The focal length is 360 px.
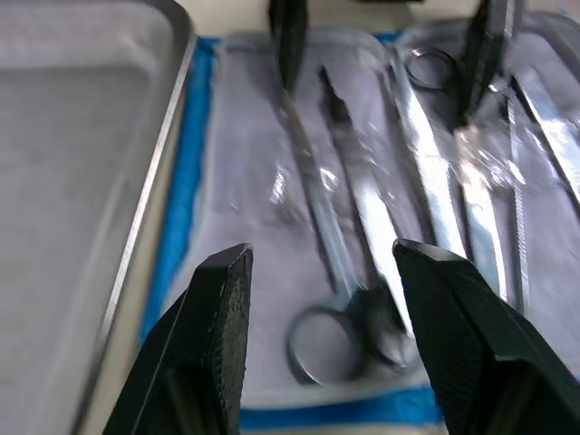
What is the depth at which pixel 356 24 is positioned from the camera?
0.188 metres

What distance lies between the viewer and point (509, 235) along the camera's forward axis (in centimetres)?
12.4

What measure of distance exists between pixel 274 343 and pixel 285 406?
0.061 feet

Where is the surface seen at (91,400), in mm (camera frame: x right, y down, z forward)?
(-64, 59, 114)

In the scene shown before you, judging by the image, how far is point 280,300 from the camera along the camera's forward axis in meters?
0.122

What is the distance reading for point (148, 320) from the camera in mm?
121

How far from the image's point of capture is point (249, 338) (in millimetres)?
116

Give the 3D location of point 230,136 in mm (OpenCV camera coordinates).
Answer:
(-26, -34, 155)

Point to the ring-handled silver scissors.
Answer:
(349,273)

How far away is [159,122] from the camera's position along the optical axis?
0.570ft

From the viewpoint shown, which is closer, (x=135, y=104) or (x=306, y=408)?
(x=306, y=408)

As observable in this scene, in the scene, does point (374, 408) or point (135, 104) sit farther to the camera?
point (135, 104)

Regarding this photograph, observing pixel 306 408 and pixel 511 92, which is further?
pixel 511 92

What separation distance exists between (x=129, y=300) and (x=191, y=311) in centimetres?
8.1

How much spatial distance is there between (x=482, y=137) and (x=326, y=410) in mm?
120

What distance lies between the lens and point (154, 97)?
18.3 centimetres

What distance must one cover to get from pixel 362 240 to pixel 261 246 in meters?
0.036

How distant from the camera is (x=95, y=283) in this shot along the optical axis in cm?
13.8
